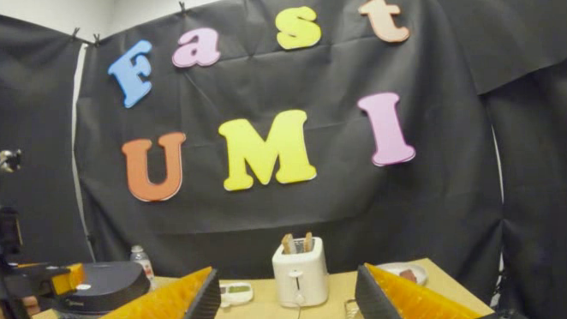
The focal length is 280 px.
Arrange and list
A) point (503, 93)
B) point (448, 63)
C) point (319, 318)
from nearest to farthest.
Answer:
point (319, 318) → point (503, 93) → point (448, 63)

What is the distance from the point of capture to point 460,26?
2.981 feet

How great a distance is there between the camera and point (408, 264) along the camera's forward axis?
0.720m

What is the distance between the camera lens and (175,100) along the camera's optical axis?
1.098 meters

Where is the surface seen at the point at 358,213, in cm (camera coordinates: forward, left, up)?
(93.9, -27.0, -22.1)

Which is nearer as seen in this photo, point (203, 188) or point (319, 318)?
point (319, 318)

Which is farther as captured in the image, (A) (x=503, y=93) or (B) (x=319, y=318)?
(A) (x=503, y=93)

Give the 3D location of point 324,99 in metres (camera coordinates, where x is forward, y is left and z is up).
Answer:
(1.052, -0.161, 0.271)

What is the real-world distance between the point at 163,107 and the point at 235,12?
0.636 metres

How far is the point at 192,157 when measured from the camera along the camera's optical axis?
1054 mm

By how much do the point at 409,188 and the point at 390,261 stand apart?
31.4 centimetres

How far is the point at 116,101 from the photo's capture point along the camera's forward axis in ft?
3.455

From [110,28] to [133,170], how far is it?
140.5 centimetres

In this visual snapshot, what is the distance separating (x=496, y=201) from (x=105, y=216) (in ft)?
5.314

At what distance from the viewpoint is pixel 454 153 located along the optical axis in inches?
35.63

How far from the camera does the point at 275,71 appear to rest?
109.1cm

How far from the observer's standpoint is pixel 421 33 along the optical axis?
994 millimetres

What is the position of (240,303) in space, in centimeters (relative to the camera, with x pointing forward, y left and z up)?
(65.7, 11.9, -45.5)

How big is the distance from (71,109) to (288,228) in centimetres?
117.6

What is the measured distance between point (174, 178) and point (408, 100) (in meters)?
0.987

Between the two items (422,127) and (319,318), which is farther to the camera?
(422,127)

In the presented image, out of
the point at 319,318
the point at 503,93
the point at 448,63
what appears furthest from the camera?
the point at 448,63

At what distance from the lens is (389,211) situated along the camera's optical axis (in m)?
0.922
